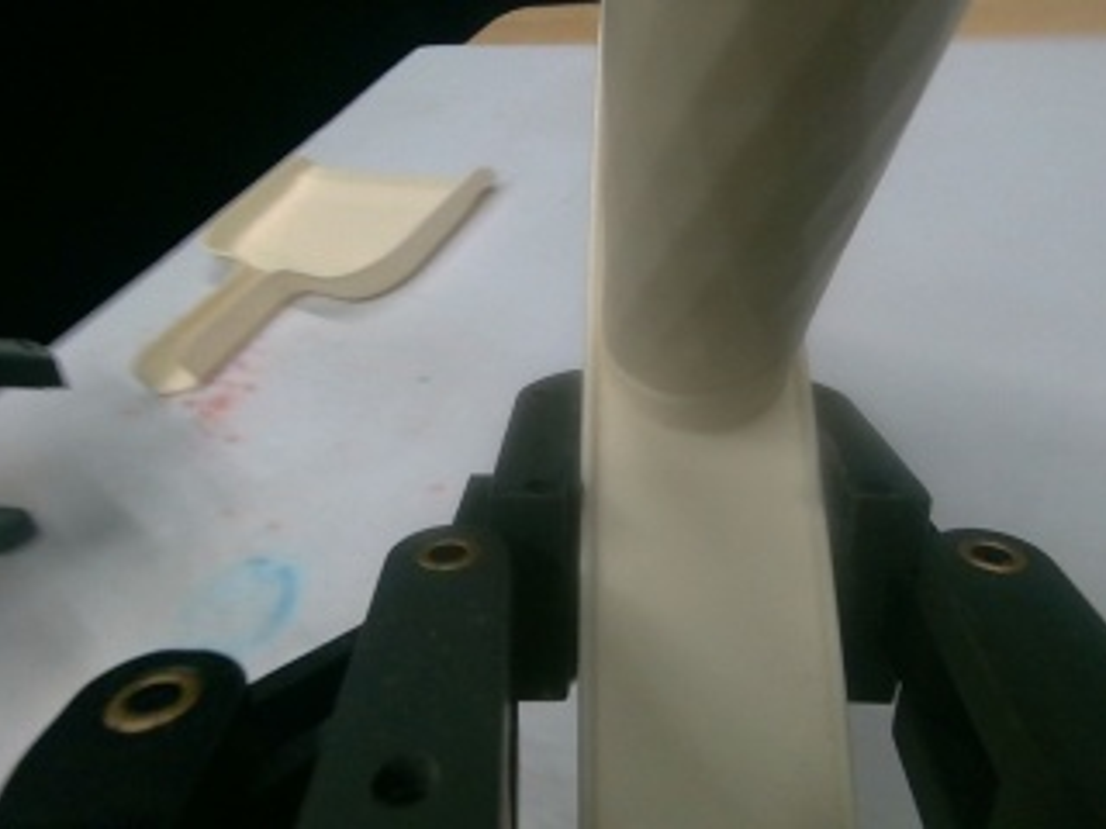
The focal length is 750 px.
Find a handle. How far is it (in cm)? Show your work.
Position in the image: (205, 336)
Endpoints: (154, 387), (269, 273)
Span in the image = √((269 − 154)² + (387 − 273)²) = 162 px
Actual span ≈ 8.1 cm
Distance from the camera = focal length × actual span / span in the image = 750 × 8.1 / 162 = 37.5 cm
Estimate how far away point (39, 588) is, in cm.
31.3
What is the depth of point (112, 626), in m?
0.285
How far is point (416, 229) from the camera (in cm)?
36.9
